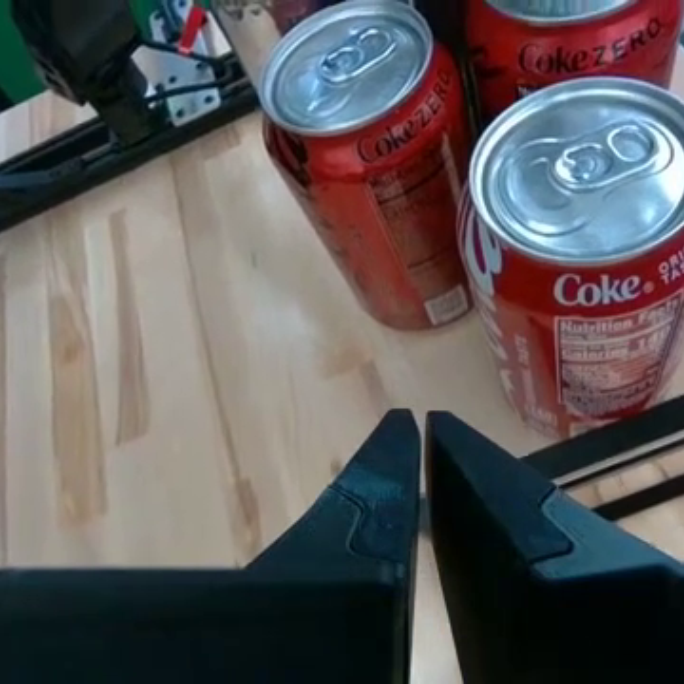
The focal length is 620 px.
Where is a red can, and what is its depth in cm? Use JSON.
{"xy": [542, 40], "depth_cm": 17.5}
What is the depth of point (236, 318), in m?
0.49
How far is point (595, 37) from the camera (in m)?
0.17
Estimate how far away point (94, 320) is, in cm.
53.3
